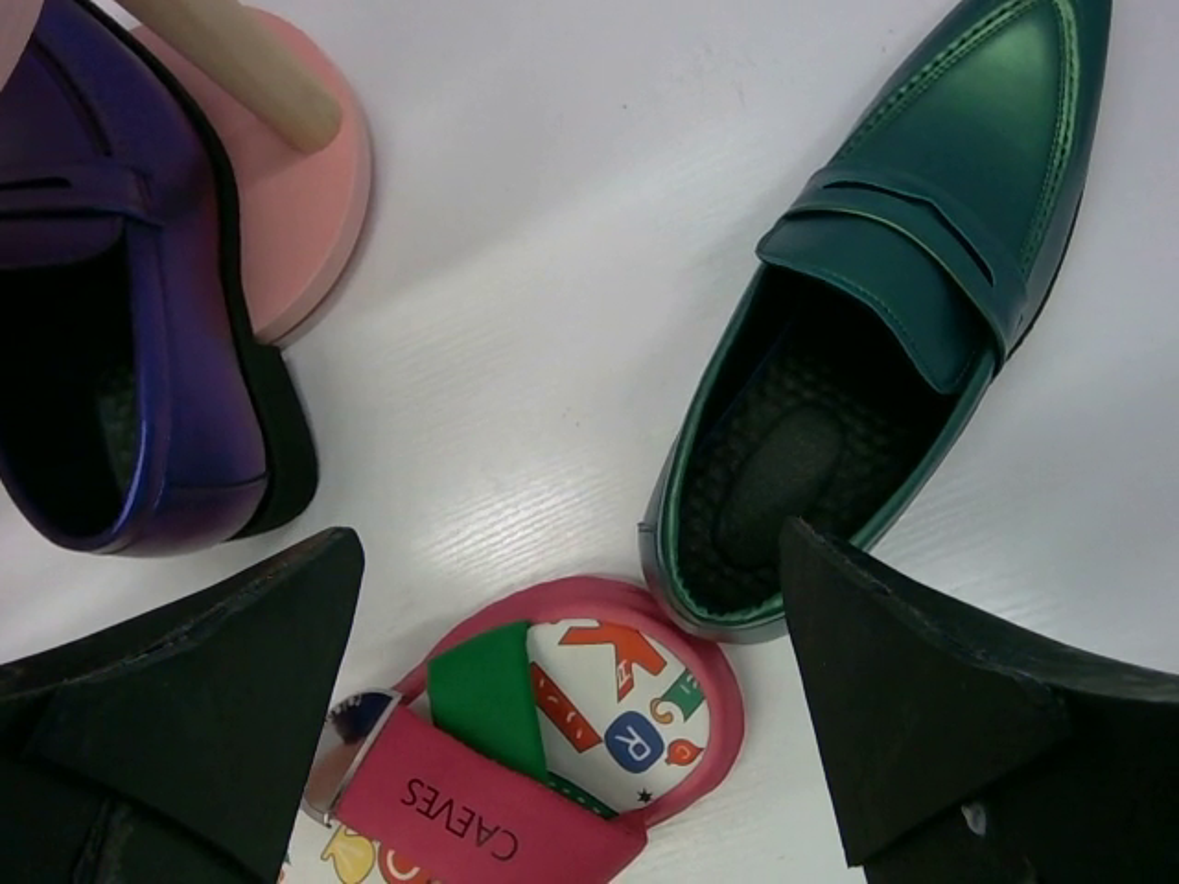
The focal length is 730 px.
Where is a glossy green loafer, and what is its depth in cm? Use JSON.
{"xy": [907, 275], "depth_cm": 22.6}
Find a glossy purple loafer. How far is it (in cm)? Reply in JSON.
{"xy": [157, 437], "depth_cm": 26.7}
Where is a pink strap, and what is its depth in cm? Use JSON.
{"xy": [428, 796], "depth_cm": 25.5}
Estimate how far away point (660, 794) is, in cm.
28.1
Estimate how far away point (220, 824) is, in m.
0.093
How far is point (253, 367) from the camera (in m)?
0.315
